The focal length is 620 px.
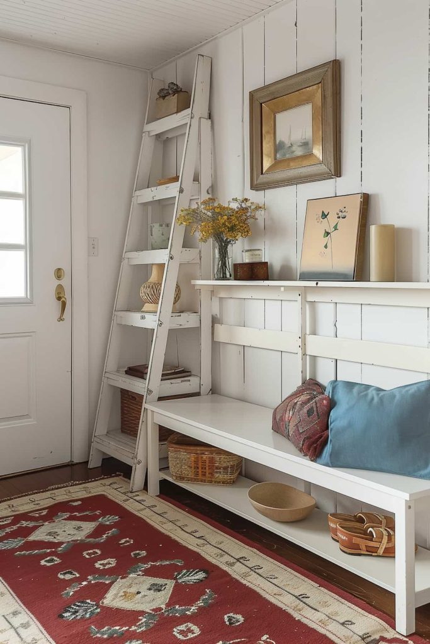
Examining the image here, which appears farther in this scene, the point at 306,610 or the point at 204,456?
the point at 204,456

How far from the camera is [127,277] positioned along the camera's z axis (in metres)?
3.59

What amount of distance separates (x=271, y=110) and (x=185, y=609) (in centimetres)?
209

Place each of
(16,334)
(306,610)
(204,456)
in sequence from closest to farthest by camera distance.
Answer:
(306,610) → (204,456) → (16,334)

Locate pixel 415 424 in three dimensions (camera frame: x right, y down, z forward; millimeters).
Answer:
(636, 326, 1968)

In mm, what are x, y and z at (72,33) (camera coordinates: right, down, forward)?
(-722, -1462, 3143)

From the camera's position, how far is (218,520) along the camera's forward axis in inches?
107

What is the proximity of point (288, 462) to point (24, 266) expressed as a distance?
6.18 feet

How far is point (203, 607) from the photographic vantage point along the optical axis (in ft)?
6.53

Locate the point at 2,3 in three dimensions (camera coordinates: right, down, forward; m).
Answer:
(-0.95, -1.43, 2.79)

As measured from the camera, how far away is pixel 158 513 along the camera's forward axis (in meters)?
2.77

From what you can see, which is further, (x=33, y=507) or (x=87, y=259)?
(x=87, y=259)

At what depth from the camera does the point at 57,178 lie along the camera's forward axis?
135 inches

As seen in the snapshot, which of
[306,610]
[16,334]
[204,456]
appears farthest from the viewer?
[16,334]

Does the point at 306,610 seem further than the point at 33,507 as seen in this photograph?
No

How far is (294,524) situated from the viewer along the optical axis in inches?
93.2

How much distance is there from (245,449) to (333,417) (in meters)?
0.43

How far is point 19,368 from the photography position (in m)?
3.34

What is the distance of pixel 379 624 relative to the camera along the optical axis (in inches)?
74.0

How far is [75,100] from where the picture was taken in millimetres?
3455

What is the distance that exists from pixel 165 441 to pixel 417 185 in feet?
5.85

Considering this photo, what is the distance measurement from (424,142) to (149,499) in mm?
1963

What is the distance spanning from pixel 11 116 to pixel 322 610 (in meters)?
2.76
